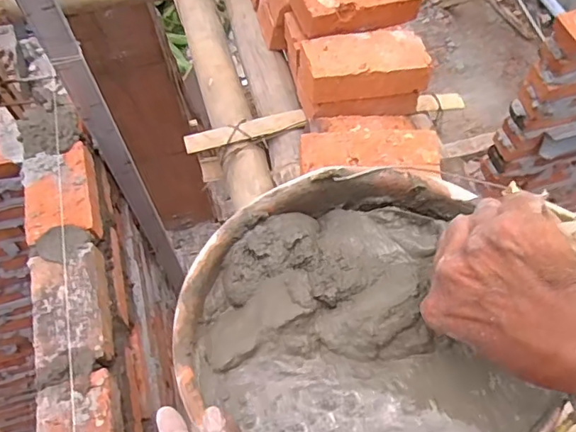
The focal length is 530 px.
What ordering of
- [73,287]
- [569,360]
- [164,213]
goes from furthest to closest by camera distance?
[164,213]
[73,287]
[569,360]

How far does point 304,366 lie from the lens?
1.216ft

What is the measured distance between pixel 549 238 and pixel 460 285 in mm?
54

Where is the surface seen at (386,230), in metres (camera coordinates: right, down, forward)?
(0.082, 0.012, 0.441)

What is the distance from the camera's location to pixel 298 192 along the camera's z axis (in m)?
0.451

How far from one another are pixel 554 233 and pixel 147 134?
7.391ft

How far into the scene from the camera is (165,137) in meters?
2.399

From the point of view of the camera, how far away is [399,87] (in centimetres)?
68.1

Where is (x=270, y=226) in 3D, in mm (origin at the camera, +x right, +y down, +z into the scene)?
(-14, 9, 442)

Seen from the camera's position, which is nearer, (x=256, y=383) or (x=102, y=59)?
(x=256, y=383)

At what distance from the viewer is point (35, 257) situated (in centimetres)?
65.6

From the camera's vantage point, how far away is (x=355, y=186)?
44.6 centimetres

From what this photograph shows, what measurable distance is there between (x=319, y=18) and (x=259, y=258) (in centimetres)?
38.1

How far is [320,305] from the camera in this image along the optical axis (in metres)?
0.392

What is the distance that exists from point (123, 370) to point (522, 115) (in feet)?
3.803

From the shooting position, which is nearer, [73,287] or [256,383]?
[256,383]

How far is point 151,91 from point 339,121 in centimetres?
178.8

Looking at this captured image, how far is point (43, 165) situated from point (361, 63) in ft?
1.489

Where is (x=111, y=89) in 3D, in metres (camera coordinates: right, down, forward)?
(-0.717, -0.513, 2.186)

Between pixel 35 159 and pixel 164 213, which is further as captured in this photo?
pixel 164 213

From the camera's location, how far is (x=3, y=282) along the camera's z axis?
4.223 ft

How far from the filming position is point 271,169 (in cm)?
72.8

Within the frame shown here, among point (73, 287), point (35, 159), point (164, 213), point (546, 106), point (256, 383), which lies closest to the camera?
point (256, 383)
